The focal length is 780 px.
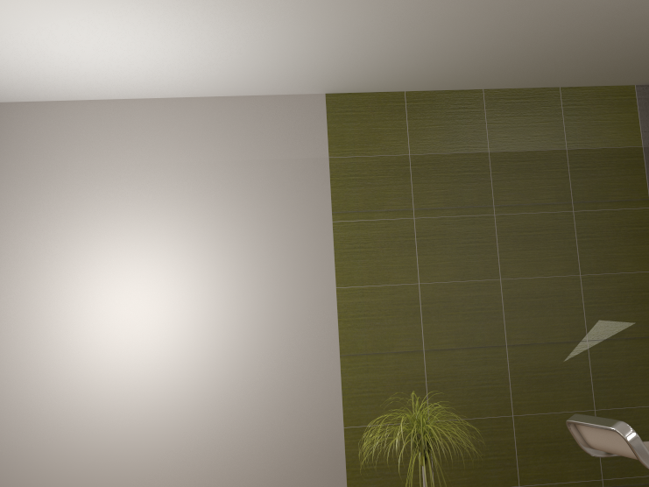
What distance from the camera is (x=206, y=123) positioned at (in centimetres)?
491

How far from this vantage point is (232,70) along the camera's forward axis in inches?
177

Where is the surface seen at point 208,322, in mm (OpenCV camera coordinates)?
(-697, 477, 4741)

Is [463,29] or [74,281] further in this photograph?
[74,281]

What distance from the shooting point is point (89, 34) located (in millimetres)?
3921

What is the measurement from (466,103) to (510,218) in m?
0.80

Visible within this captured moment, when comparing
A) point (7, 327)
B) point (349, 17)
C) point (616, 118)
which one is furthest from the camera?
point (616, 118)

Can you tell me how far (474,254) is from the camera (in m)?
4.88

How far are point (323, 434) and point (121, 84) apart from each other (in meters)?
2.41

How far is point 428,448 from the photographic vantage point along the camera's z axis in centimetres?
360

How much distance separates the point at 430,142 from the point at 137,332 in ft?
7.13

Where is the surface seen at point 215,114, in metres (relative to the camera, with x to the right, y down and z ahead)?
(-0.69, -0.82, 4.92)

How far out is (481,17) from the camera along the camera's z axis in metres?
3.92

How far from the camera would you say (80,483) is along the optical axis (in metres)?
4.58

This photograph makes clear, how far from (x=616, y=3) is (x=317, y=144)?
1.96 metres

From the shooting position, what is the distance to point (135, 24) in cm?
383

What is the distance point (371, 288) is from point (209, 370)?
1.10 m

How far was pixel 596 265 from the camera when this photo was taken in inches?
193

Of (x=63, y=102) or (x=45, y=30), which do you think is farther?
(x=63, y=102)

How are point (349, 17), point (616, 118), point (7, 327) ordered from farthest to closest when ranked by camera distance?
point (616, 118)
point (7, 327)
point (349, 17)

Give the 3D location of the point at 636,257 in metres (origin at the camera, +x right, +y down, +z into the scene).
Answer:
(2.01, 0.09, 4.93)

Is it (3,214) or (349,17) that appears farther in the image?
(3,214)

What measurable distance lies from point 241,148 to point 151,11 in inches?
52.8
